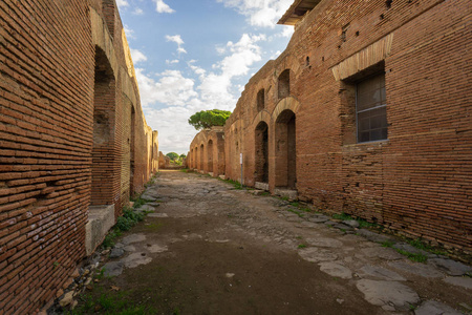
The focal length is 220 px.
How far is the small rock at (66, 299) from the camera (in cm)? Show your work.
Opposite edges: (74, 291), (61, 306)
Physical size ≈ 20.2 cm
Size in the image = √((74 − 61)² + (306 − 291)²) = 20 px
Distance from the camera = focal length × physical size ÷ size in the image = 220 × 20.2 ÷ 20 = 222.2 cm
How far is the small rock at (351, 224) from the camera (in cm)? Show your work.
Opposite edges: (343, 220), (357, 227)
Physical size ≈ 34.9 cm
Size in the image = √((357 − 343)² + (227 − 220)²) = 16 px
Distance from the camera = focal length × physical size ÷ size in the image = 220 × 34.9 ÷ 16 = 479.9 cm
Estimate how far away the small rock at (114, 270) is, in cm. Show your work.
Opposite edges: (103, 268), (123, 268)
Physical size ≈ 27.0 cm
Size in the image = 123 − 103 = 20 px
Distance from the camera = focal length × physical size ÷ size in the image = 220 × 27.0 ÷ 20 = 297.0 cm
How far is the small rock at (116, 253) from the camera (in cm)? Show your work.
Opposite edges: (110, 253), (124, 253)
Physical size ≈ 21.3 cm
Size in the image = 124 − 110 = 14 px
Distance from the camera = focal length × physical size ÷ size in the image = 220 × 21.3 ÷ 14 = 334.7 cm
